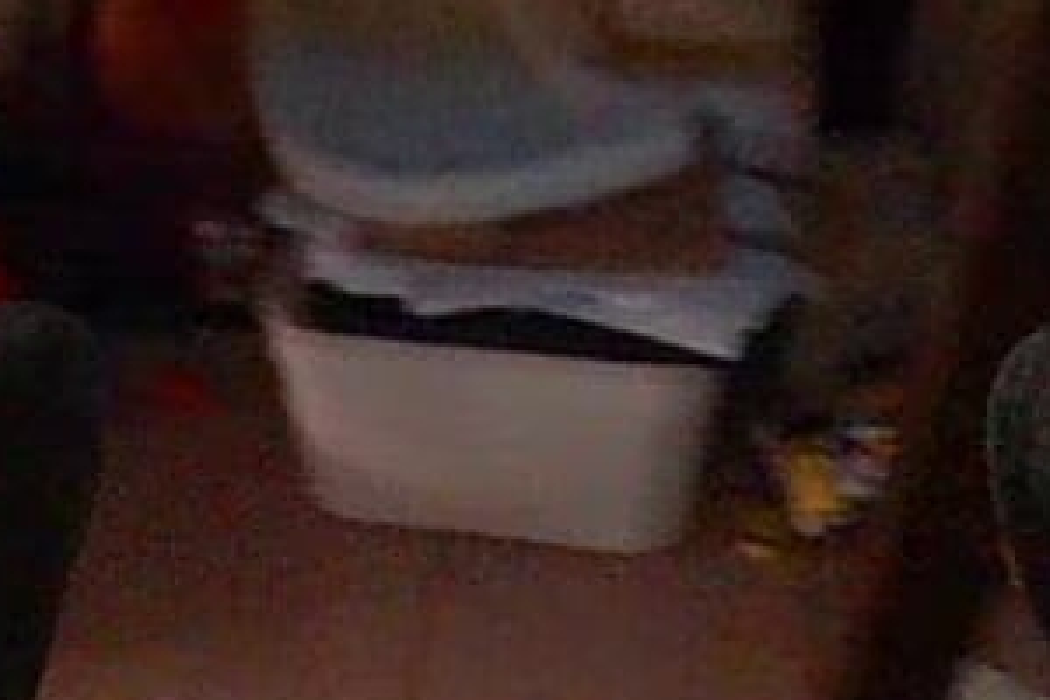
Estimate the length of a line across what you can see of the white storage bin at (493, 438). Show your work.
Physical span: about 29.9 cm
Opposite edges: (283, 409), (703, 467)
Span in the image = sqrt((703 - 283)^2 + (467 - 409)^2) = 424 px
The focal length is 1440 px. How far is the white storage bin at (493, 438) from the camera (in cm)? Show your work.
Distance = focal length * physical span / span in the image = 1440 * 29.9 / 424 = 101.5 cm
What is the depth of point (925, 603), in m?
0.741
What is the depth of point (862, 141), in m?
1.064
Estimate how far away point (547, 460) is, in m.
1.003
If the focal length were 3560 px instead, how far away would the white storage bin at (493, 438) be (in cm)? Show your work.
Distance = focal length * physical span / span in the image = 3560 * 29.9 / 424 = 251.0 cm
